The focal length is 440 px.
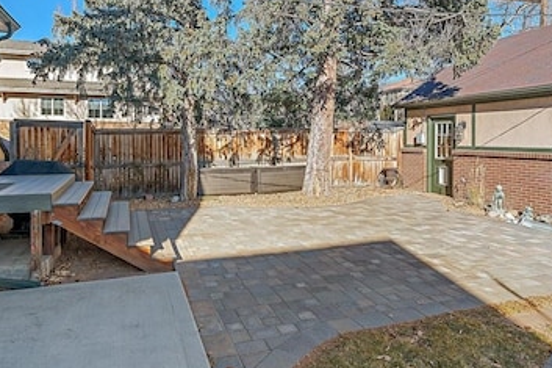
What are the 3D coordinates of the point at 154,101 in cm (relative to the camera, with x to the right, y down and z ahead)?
(-278, -192, 996)

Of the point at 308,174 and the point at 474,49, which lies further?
the point at 308,174

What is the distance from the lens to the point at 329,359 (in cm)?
322

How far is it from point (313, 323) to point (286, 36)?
276 inches

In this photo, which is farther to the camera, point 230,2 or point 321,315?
point 230,2

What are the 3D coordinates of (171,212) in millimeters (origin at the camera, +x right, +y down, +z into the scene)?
(-2081, 526, 8899)

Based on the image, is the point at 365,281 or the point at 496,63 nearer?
the point at 365,281

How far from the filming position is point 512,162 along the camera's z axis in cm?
954

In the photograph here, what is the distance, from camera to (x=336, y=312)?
4053mm

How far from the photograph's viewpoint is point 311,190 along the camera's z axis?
1105 centimetres

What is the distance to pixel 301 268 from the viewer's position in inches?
208

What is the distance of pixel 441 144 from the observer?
11.8m

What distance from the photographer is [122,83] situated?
9.41 meters

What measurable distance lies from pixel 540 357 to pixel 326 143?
25.9 ft

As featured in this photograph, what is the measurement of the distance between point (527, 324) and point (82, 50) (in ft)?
29.0

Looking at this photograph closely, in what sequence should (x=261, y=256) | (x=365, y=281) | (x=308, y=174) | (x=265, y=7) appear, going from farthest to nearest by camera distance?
(x=308, y=174)
(x=265, y=7)
(x=261, y=256)
(x=365, y=281)

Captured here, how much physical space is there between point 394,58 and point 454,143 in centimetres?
366

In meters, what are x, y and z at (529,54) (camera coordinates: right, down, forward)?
(6.37, -3.29, 10.86)

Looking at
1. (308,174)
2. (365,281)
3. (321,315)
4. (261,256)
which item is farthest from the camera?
(308,174)

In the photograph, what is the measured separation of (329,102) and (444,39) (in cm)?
294

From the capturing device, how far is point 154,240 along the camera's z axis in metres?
6.37

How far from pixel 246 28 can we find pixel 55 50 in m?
4.00

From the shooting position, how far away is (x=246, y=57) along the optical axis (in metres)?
9.00
